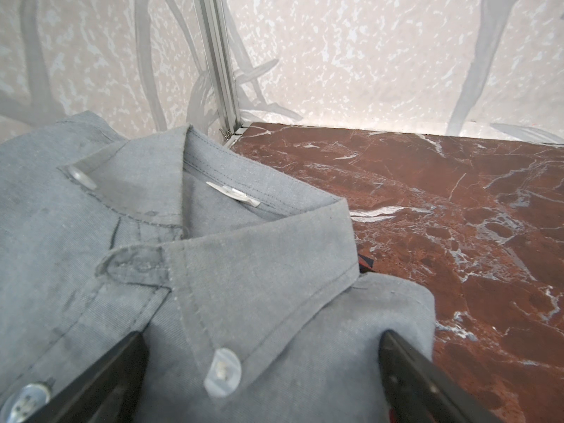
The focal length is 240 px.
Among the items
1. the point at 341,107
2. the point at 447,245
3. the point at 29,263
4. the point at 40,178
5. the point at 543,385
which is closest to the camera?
the point at 29,263

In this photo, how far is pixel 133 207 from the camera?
113mm

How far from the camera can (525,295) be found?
197 mm

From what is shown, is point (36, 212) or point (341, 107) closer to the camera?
point (36, 212)

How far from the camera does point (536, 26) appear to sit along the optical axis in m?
0.306

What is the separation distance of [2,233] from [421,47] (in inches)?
18.36

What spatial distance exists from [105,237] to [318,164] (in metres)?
0.281

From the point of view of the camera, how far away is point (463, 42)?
331 millimetres

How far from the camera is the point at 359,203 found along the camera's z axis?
280 mm

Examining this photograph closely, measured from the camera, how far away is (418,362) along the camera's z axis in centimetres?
7.7

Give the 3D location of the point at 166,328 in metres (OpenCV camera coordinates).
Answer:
(-0.044, 0.041, 0.087)

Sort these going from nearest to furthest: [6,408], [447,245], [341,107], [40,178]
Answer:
[6,408] < [40,178] < [447,245] < [341,107]

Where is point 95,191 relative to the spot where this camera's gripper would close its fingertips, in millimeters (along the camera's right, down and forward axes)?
(-88, -60, 21)

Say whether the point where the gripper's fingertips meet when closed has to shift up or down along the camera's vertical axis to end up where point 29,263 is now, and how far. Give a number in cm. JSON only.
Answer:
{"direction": "up", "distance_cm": 2.9}

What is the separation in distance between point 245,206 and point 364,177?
0.682ft

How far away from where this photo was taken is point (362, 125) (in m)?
0.436

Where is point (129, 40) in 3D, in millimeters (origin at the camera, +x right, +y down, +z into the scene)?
(-190, -199, 280)

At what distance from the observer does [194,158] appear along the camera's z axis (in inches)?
6.67

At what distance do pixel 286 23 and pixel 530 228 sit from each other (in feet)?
1.287

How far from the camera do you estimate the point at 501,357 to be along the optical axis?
0.555 ft

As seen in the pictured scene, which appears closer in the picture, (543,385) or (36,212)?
(36,212)

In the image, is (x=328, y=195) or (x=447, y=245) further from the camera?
(x=447, y=245)

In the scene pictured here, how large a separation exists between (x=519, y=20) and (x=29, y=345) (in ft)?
1.677

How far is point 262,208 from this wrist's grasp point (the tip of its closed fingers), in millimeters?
79

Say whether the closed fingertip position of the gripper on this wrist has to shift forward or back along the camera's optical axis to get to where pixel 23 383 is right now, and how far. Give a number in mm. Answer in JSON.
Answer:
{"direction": "back", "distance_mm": 17}

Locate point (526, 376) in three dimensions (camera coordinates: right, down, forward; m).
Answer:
(0.152, 0.097, 0.161)

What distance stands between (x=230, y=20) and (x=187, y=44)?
8.4cm
